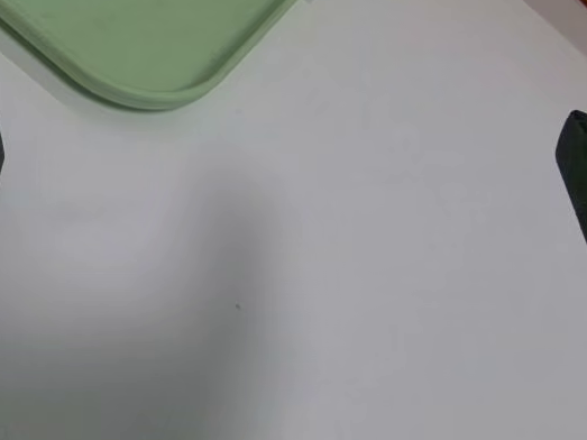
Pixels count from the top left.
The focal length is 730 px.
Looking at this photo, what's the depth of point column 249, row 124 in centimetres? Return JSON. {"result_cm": 24.6}
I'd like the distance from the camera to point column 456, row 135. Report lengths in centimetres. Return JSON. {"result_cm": 29.8}
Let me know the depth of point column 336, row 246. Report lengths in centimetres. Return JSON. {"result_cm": 24.4}
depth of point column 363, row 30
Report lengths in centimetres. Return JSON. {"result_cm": 29.7}
